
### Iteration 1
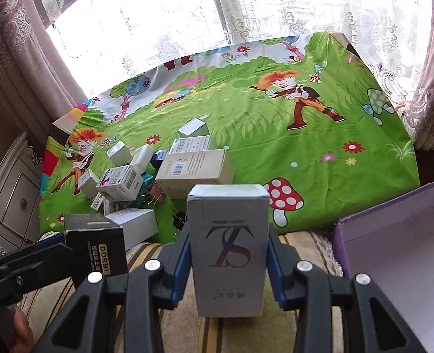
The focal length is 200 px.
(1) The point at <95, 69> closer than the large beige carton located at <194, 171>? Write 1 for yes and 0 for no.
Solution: 0

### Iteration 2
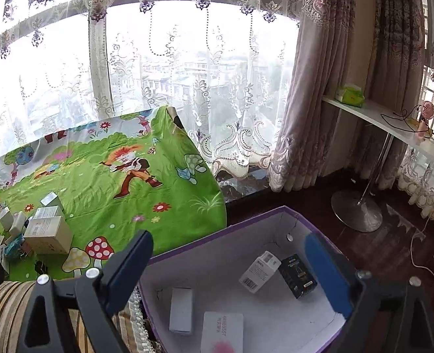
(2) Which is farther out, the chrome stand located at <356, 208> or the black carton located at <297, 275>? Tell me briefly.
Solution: Farther: the chrome stand
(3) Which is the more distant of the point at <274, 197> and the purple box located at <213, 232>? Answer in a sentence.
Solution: My answer is the point at <274, 197>.

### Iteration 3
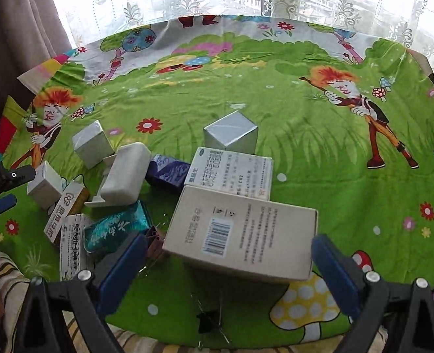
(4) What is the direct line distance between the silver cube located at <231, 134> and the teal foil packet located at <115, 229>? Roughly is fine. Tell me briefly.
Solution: Estimated: 137 mm.
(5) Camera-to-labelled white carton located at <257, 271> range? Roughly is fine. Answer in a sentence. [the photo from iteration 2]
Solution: I'd estimate 329 mm.
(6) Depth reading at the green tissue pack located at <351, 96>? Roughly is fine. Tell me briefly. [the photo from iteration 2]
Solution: Roughly 765 mm from the viewpoint.

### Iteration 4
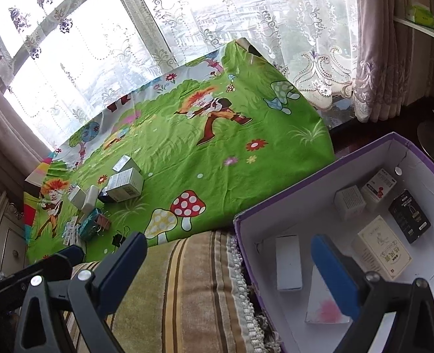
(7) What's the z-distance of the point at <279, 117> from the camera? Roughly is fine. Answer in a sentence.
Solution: Its depth is about 341 mm.
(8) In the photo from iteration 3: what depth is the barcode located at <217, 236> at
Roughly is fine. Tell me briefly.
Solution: Close to 125 mm.
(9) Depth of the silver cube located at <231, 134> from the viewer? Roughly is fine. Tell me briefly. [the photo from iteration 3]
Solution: Around 185 mm.

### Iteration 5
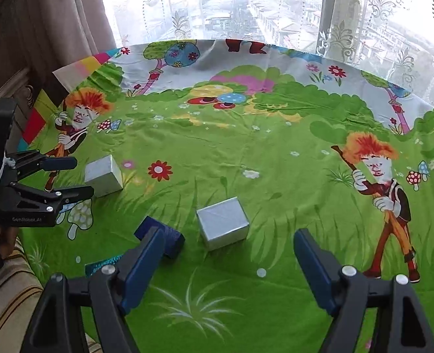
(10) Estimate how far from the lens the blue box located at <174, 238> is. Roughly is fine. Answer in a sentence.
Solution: Its depth is about 197 mm.
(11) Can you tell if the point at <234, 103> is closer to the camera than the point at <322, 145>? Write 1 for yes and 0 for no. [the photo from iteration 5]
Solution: 0
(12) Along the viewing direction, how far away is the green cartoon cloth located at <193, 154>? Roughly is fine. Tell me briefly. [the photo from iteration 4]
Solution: 379 mm, roughly.
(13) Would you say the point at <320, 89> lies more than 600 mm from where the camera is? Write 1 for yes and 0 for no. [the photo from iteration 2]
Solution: 1
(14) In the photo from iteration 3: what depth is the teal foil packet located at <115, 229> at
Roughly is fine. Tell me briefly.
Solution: 158 mm from the camera.
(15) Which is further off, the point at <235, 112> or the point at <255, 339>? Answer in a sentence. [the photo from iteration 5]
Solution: The point at <235, 112> is more distant.
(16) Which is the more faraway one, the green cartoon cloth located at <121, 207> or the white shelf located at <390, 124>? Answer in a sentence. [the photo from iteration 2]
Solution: The white shelf is further.
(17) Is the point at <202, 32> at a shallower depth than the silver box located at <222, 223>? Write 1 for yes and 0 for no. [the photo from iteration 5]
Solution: 0
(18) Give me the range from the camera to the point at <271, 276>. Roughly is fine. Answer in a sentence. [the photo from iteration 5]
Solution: That's 185 mm.
